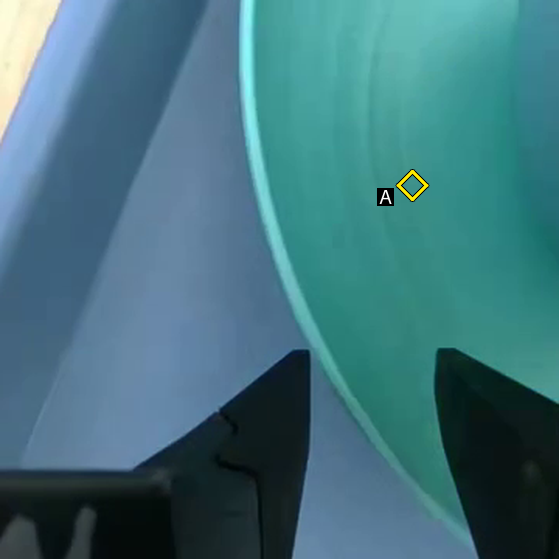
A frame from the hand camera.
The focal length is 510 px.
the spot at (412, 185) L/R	Right
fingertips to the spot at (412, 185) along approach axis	29 millimeters
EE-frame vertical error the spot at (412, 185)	35 millimeters up
